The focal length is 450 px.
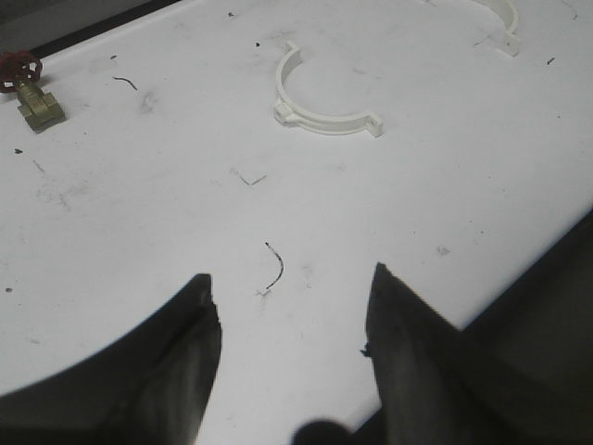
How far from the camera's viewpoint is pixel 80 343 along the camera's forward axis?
13.41 inches

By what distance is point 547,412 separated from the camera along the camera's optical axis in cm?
6.3

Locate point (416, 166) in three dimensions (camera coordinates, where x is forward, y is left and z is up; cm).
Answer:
(43.5, -11.4, 3.4)

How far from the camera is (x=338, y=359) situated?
337mm

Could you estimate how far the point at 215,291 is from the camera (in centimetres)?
36.4

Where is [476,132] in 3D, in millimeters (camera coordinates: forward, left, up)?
(460, -181, 70)

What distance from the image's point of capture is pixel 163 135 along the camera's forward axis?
0.451 m

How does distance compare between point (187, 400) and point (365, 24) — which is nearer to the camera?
point (187, 400)

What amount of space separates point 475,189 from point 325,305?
18.1 centimetres

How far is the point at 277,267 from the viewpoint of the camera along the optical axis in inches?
14.80

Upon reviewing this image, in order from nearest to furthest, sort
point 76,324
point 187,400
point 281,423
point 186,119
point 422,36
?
point 187,400 → point 281,423 → point 76,324 → point 186,119 → point 422,36

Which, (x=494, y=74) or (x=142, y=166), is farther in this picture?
(x=494, y=74)

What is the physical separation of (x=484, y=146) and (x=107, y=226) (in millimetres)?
360

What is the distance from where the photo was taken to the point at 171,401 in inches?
3.23

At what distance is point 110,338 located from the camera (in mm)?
343

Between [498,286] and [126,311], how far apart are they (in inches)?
11.67

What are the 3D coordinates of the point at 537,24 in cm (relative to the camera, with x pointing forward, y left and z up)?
(55.6, -29.2, 21.5)

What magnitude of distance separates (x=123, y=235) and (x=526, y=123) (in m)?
0.405

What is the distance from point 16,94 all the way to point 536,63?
566mm

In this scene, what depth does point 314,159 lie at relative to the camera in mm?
438

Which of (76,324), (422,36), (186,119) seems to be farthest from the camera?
(422,36)

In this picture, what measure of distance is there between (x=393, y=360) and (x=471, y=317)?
0.933 feet

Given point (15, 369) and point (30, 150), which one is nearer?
point (15, 369)
